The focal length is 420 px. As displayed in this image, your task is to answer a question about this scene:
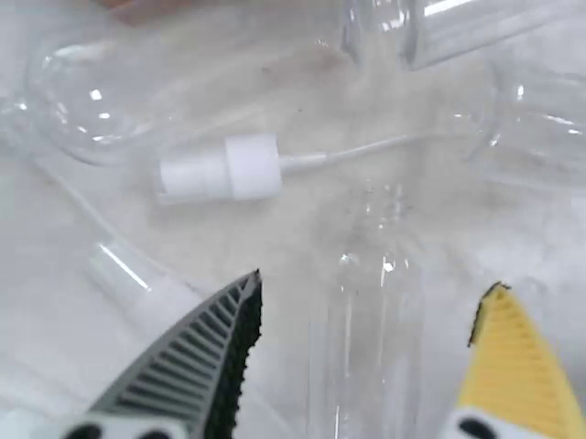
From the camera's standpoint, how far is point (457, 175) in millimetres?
148

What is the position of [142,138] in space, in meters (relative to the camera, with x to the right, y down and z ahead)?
(-0.052, -0.028, 0.152)

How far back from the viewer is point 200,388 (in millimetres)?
85

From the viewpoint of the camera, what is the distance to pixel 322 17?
0.138 metres

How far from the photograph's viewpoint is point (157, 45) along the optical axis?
143 millimetres

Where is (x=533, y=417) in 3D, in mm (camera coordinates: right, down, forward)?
(45, 37, 76)

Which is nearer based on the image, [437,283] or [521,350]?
[521,350]

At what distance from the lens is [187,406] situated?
0.266ft

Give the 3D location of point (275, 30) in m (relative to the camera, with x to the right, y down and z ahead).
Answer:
(-0.003, -0.063, 0.141)

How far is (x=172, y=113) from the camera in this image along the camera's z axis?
150mm

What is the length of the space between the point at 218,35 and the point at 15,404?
6.83 inches

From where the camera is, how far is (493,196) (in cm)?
15.0

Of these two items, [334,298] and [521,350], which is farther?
[334,298]

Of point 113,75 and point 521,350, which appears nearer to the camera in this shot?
point 521,350

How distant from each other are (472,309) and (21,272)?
0.584ft

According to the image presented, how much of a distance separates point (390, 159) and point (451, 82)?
0.102ft

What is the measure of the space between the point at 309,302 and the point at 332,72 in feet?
0.284

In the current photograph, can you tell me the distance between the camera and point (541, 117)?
5.57 inches

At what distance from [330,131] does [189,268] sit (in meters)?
0.074

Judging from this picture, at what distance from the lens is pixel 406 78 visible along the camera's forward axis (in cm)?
13.9

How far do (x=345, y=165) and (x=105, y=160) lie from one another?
0.287 feet
